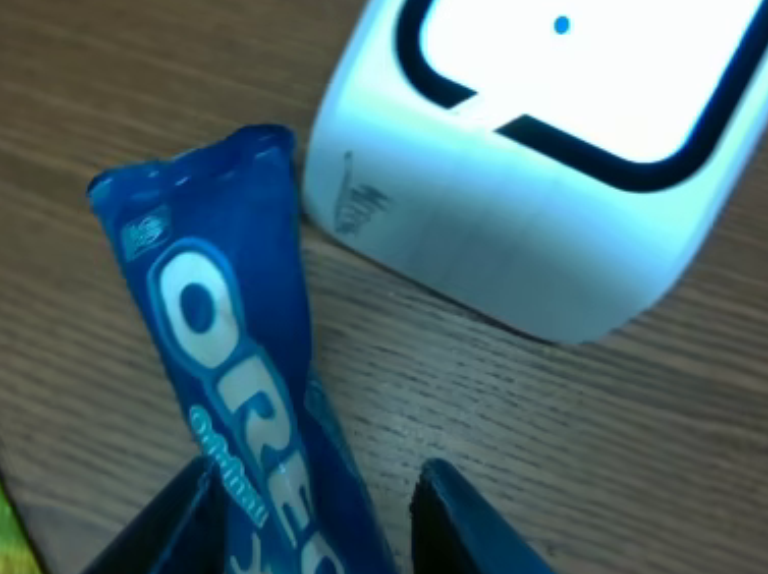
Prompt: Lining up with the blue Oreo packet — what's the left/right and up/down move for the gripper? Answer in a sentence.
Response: For a straight-on approach to the blue Oreo packet, shift the end effector 3.0 cm left and 1.2 cm up.

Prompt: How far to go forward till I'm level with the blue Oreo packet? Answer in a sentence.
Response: Along the tool axis, the blue Oreo packet sits beyond the tool tip by 8.1 cm.

